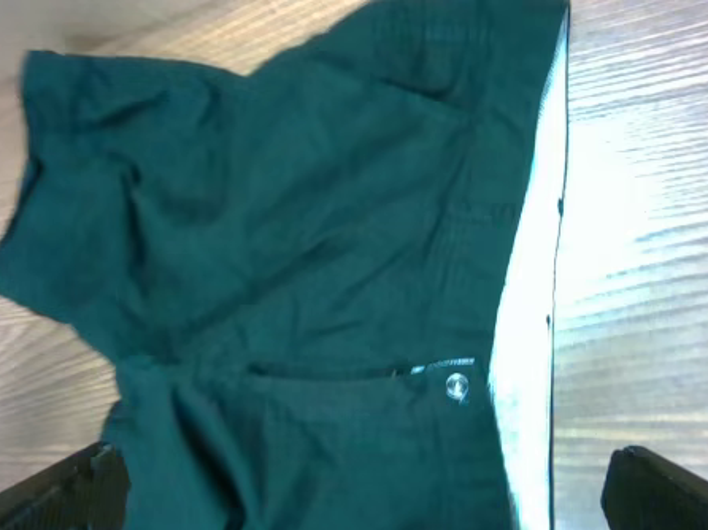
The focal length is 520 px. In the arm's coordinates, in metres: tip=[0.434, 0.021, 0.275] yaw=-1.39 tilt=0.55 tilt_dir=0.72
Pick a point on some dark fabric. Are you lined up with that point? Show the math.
Dark fabric: at (262, 230)
Spot straight below the gripper: (486, 351)
Gap right in the image ≈ -0.164 m
Gap up in the image ≈ 0.086 m
Image right, in the arm's axes = (cos(yaw), sin(yaw)) = (cos(-1.39), sin(-1.39)) = (0.180, -0.984)
Image up, in the arm's axes = (-sin(yaw), cos(yaw)) = (0.984, 0.180)
Move = gap right × image right + gap up × image up = -0.164 × (0.180, -0.984) + 0.086 × (0.984, 0.180) = (0.055, 0.177) m
Target = tip + move = (0.434, 0.021) + (0.055, 0.177) = (0.489, 0.198) m
Distance to move = √(0.055² + 0.177²) = 0.185 m
Lined up (within 0.02 m)? 0.185 ≥ 0.02, so no
